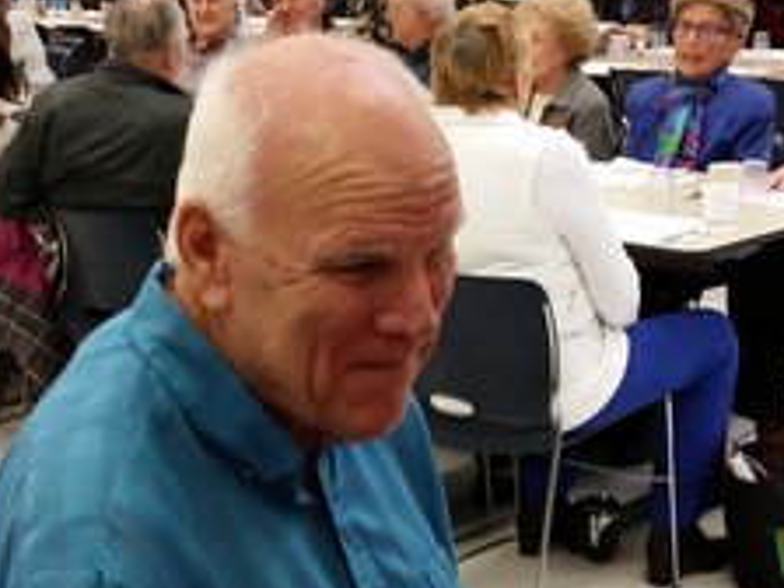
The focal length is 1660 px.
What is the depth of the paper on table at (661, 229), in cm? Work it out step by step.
Opposite edges: (612, 220), (699, 229)
Physical span: about 19.1 cm
Span in the image = sqrt((699 - 612)^2 + (229 - 220)^2) = 87 px
Distance = focal length * physical span / span in the image = 1660 * 19.1 / 87 = 364.4 cm
